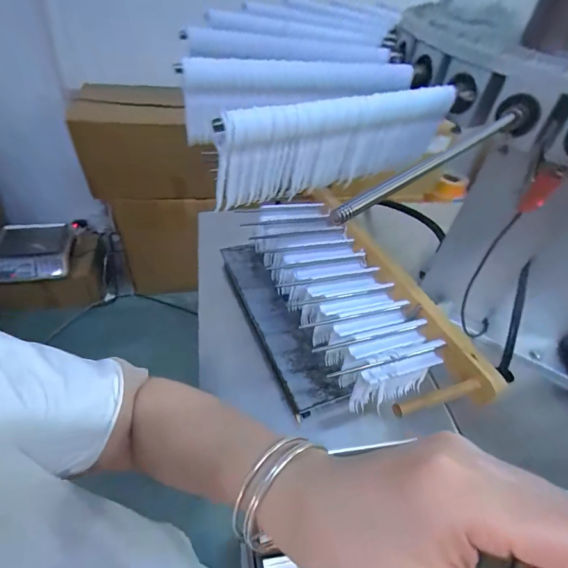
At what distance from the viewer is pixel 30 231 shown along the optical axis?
1.573 meters

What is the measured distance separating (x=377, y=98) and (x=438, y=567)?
27.9cm

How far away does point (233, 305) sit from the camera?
0.680 m

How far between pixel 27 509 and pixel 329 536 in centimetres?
15.6

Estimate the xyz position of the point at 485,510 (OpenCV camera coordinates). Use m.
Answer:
(0.065, 0.072, 0.116)

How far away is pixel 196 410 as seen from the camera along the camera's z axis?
0.872ft

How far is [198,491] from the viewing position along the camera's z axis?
9.98 inches

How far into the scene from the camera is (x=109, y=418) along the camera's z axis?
256 millimetres

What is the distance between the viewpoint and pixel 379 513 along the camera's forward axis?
129 mm

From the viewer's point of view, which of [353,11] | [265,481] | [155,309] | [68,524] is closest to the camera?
[265,481]

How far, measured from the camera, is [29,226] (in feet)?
5.095

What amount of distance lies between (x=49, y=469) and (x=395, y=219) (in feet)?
1.940

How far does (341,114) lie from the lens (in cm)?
25.4

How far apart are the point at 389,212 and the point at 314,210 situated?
0.677 ft

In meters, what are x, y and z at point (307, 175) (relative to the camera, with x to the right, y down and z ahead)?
(0.018, -0.085, 0.285)

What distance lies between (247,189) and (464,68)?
0.221 m

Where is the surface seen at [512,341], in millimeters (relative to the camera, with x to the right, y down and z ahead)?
(305, 77, 484)

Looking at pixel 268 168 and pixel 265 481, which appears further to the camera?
pixel 268 168

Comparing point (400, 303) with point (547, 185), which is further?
point (400, 303)

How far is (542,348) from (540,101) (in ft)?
1.204

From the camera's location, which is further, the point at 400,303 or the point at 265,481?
the point at 400,303

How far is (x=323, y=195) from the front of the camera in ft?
1.774

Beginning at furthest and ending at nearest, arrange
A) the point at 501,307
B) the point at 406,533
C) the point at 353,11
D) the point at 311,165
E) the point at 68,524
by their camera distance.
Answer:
the point at 501,307 → the point at 353,11 → the point at 311,165 → the point at 68,524 → the point at 406,533
